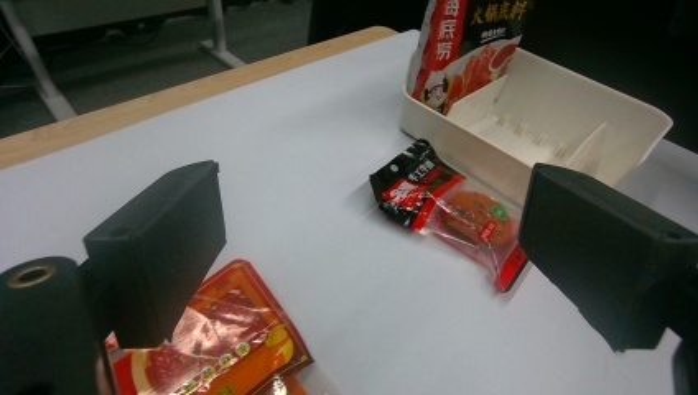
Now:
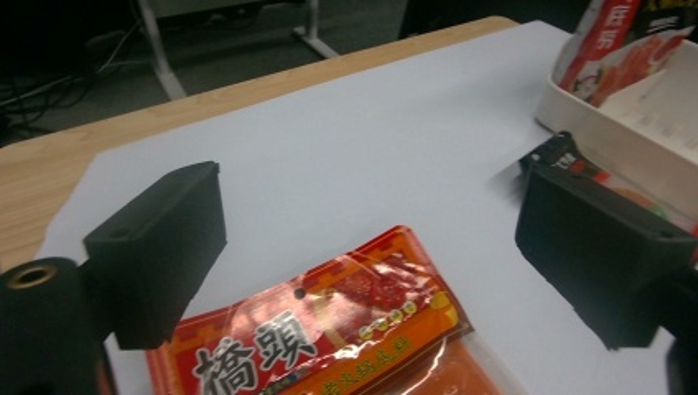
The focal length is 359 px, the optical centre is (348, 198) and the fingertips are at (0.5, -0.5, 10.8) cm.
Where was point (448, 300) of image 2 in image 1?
[286, 333]
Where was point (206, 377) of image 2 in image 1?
out of view
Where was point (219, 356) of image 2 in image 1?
out of view
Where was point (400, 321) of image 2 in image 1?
[229, 366]
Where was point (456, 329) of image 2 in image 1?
[291, 365]
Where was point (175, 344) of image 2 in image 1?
out of view
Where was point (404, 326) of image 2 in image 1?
[232, 372]
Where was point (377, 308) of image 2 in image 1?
[206, 355]
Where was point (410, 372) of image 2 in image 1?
out of view
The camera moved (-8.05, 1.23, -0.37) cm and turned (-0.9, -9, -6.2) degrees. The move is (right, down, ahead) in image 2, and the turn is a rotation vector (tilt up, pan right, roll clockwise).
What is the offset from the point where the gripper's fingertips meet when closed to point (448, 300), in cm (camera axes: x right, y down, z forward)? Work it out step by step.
Same point in image 1: (286, 333)
Lens distortion: small
With the camera's turn undone = (286, 333) rotated by (0.9, 9, 6.2) degrees = (330, 320)
Shift in x = 330 - 448 = -118 px
Pixels from centre = 330 - 348 = -18 px
Depth = (focal length * move right - pixels from centre * move ahead) / shift = (359 * (-8.05) - (-18) * (-0.37)) / (-118) = (-2889.95 - 6.66) / (-118) = -2896.61 / (-118) = 24.5 cm
Right of the camera = (x - centre x) * depth / focal length = (448 - 348) * 24.5 / 359 = 6.8 cm
Down from the camera = (y - centre y) * depth / focal length = (300 - 198) * 24.5 / 359 = 7.0 cm
From the fingertips = (right, down, depth) - fingertips = (6.8, 7.0, 24.5) - (0.5, -0.5, 10.8) = (6.3, 7.5, 13.7) cm
Between the fingers? no
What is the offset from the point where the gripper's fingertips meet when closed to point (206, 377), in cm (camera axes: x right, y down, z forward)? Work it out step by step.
Same point in image 1: out of view, so can't triangulate
Depth: about 19.4 cm
Right of the camera: about -7.8 cm
Down from the camera: about 9.8 cm
From the fingertips = (right, down, depth) - fingertips = (-7.8, 9.8, 19.4) - (0.5, -0.5, 10.8) = (-8.3, 10.3, 8.6) cm
Between the fingers? no
